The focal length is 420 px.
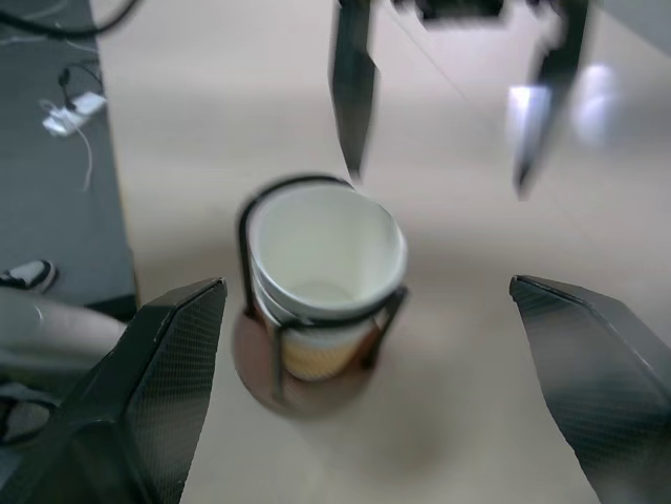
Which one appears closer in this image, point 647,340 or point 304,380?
point 647,340

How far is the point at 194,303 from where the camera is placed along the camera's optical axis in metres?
0.082

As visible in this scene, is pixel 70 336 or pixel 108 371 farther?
pixel 70 336

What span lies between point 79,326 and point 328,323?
0.357 metres

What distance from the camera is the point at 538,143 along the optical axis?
153 mm

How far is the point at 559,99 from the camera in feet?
0.480

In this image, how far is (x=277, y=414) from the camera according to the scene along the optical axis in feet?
0.893

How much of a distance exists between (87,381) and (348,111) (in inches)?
5.40

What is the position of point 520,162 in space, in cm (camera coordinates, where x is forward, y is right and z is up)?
(16.4, 7.6, 3.6)

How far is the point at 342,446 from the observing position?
0.267 metres

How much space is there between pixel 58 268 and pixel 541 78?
1.272m

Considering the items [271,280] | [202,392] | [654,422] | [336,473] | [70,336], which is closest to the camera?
[654,422]

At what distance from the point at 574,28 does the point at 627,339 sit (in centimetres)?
12.5

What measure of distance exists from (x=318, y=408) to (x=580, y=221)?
324mm

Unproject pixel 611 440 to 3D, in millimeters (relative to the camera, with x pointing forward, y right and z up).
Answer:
(68, 47, -31)

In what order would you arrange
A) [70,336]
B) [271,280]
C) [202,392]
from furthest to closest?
[70,336] → [271,280] → [202,392]

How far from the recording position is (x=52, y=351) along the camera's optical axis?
0.389 m

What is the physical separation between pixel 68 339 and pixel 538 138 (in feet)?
1.445

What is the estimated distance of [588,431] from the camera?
7.3cm

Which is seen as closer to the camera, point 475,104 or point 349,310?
point 349,310

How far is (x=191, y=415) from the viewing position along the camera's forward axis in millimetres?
77

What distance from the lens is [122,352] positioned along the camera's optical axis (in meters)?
0.066

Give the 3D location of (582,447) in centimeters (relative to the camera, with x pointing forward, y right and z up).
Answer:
(7.5, 4.6, -3.6)
